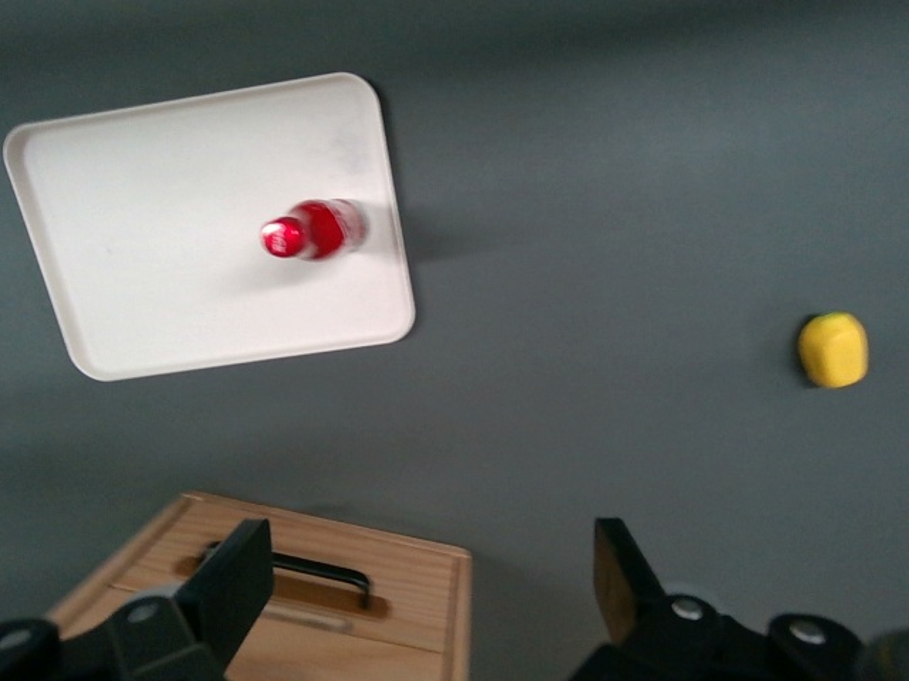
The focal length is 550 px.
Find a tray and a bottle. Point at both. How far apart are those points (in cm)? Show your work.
Tray: pixel (156, 271), depth ≈ 56.7 cm
Bottle: pixel (314, 233), depth ≈ 41.0 cm
Offset in the image plane ≈ 20.7 cm
Depth offset = 56.7 - 41.0 = 15.7 cm
Straight-line distance = √(offset in the image plane² + depth offset²) = √(20.7² + 15.7²) = 26.0 cm
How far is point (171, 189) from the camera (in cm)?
54.6
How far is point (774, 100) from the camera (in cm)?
51.8
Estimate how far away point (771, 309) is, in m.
0.569
